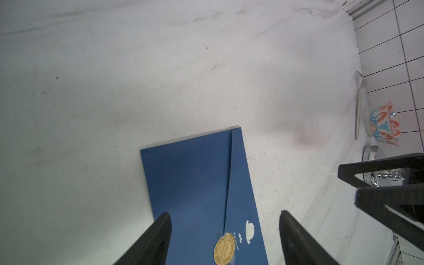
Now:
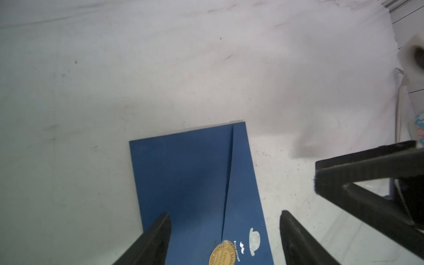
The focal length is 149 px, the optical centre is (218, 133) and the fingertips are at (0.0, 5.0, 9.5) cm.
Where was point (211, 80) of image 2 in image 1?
[200, 90]
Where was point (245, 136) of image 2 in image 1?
[241, 141]
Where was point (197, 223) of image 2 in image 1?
[201, 221]
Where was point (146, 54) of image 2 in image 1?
[133, 67]
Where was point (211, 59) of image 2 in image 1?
[199, 69]
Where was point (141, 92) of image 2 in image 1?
[130, 106]
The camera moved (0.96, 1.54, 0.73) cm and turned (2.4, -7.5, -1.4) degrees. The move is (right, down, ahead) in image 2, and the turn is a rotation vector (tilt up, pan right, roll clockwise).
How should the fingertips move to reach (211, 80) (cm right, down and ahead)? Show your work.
Match in image 1: (200, 90)
Lens distortion: small
Without the rotation = (200, 90) rotated by (-2.4, 7.5, 1.4) degrees = (221, 97)
Shift in y = 97 - 80 = 17 px
Pixels from centre = 97 - 133 = -36 px
Depth = (focal length × move down - pixels from centre × move ahead) / shift = (149 × 1.54 - (-36) × 0.73) / 17 = (229.46 - (-26.28)) / 17 = 255.74 / 17 = 15.0 cm
Right of the camera ≈ -0.7 cm
Down from the camera ≈ -5.0 cm
From the fingertips = (right, down, depth) - fingertips = (-0.7, -5.0, 15.0) - (0.0, 5.0, 9.5) = (-0.7, -10.0, 5.5) cm
Would closing now pinch that exact spot? no
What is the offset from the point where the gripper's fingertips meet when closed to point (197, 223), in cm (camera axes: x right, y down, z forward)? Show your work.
Match in image 1: (201, 221)
Lens distortion: small, but non-square pixels can throw off triangulation
Depth by eye ≈ 12.9 cm
Right of the camera ≈ -1.9 cm
Down from the camera ≈ 7.3 cm
From the fingertips = (right, down, depth) - fingertips = (-1.9, 7.3, 12.9) - (0.0, 5.0, 9.5) = (-1.9, 2.3, 3.4) cm
Would closing now pinch that exact spot? no
